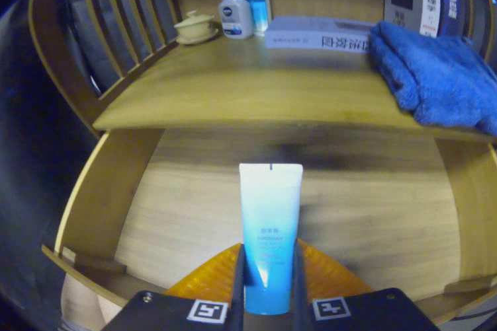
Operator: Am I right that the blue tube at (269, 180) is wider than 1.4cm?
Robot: Yes.
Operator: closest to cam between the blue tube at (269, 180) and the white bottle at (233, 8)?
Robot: blue tube
